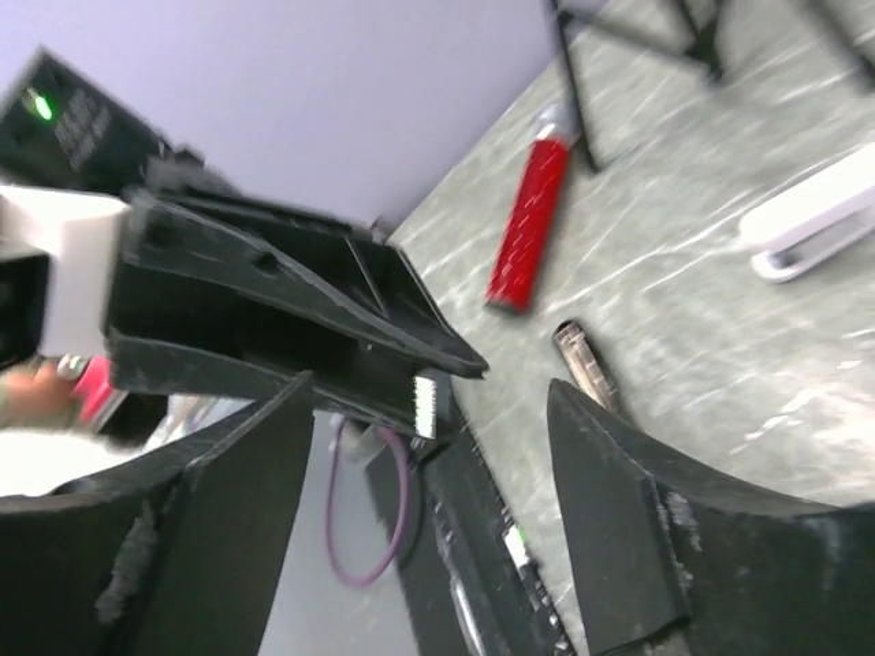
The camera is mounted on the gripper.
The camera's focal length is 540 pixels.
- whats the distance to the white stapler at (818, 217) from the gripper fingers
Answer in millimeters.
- about 293 mm
